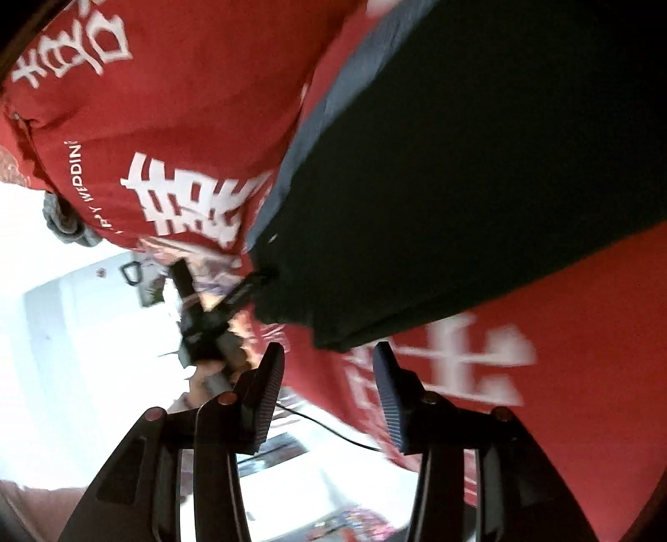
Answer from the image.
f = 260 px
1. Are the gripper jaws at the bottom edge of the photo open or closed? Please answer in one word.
Open
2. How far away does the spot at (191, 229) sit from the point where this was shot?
approx. 63.4cm
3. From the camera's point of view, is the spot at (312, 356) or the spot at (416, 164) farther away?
the spot at (312, 356)
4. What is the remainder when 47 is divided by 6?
The remainder is 5.
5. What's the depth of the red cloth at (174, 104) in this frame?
approx. 22.0cm
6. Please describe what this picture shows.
The picture shows a black gripper's jaws in front of a dark cloth item lying on red fabric printed with white characters, with another gripper device held by a hand in the background.
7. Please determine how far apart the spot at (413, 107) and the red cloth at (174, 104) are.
approx. 29.4cm
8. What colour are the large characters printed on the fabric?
They are white.
